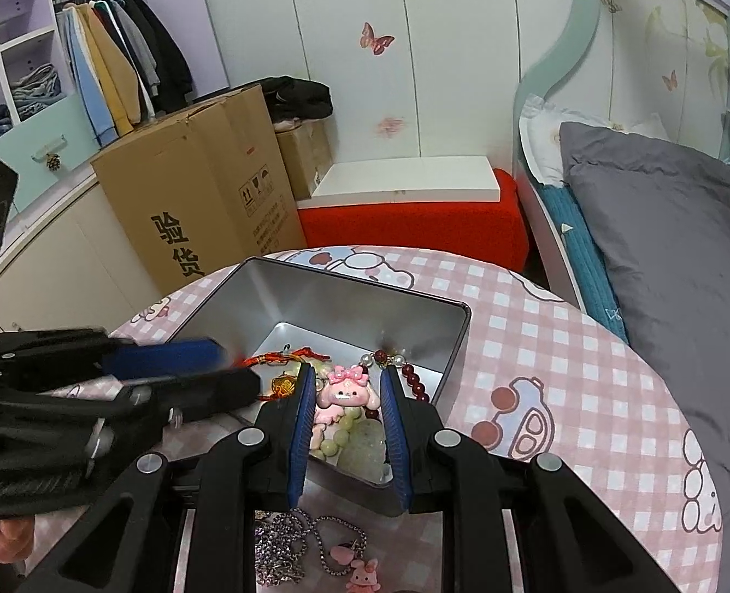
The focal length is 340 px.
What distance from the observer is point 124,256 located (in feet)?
2.787

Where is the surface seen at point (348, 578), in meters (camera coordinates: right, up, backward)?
(-0.006, -0.137, -0.121)

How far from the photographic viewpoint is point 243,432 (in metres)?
0.078

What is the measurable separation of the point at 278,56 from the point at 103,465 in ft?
4.500

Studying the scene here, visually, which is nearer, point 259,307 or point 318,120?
point 259,307

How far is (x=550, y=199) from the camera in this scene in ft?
2.774

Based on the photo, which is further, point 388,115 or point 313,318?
point 388,115

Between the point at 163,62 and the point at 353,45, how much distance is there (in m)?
0.704

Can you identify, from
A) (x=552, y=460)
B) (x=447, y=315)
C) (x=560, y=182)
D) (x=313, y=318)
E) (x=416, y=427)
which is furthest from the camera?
(x=560, y=182)

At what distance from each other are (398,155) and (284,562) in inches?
52.43

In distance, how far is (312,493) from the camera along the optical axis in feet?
0.517

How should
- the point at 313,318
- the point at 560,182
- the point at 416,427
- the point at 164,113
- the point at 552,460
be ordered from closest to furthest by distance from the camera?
the point at 552,460 < the point at 416,427 < the point at 313,318 < the point at 560,182 < the point at 164,113

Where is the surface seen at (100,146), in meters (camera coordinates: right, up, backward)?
(-0.836, 0.479, -0.749)

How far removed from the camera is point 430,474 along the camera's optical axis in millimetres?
71

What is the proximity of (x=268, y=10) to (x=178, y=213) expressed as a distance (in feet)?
2.845

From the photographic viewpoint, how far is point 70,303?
665 mm

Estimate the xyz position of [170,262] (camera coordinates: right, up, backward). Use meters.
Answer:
(-0.573, 0.100, -0.876)

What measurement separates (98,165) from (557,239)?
1.235 metres

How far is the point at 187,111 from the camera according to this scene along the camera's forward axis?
0.648 m

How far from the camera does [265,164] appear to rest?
2.770 feet

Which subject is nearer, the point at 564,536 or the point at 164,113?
the point at 564,536

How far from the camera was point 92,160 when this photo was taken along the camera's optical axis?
64.2 cm

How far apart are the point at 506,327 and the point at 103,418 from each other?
227mm
